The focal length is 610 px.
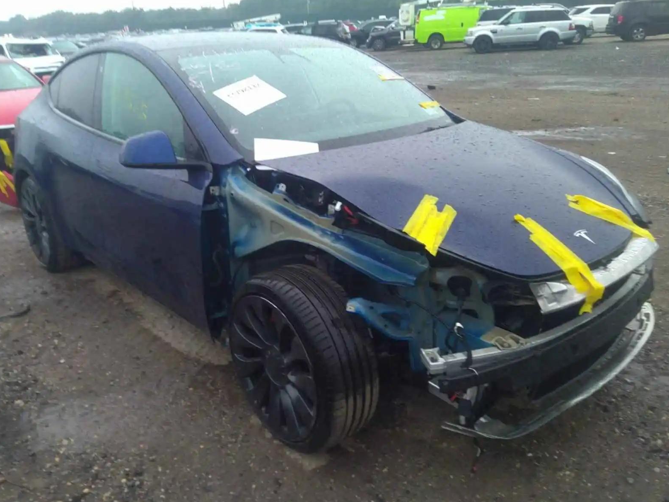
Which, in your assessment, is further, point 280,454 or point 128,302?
point 128,302

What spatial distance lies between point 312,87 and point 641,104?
9.98 meters

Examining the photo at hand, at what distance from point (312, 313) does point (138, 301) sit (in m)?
2.25

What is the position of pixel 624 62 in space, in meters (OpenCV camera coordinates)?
(8.79, -5.70, 18.71)

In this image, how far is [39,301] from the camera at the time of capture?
14.1ft

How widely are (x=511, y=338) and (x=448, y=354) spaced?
0.76 ft

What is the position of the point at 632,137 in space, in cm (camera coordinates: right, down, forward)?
(417, -159, 864)

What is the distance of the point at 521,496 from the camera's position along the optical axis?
246 cm

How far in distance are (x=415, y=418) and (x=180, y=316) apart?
4.43 ft

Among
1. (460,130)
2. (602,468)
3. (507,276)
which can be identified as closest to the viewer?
(507,276)

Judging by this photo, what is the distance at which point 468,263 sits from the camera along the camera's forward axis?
2.21 meters

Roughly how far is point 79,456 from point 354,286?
4.79 feet

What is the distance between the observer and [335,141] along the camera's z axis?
3033 mm

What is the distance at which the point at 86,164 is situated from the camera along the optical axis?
365cm

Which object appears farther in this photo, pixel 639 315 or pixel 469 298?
pixel 639 315

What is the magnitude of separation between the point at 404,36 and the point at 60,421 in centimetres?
3237

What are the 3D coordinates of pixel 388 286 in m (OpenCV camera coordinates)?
(0.22, 0.14, 2.50)

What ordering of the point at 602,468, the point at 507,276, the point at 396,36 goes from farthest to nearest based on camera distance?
the point at 396,36, the point at 602,468, the point at 507,276

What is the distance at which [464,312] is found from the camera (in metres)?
2.35

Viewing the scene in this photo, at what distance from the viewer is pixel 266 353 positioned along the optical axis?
2721mm

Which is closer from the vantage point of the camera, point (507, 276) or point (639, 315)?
point (507, 276)

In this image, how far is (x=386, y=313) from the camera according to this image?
242cm

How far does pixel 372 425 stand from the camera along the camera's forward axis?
9.50ft
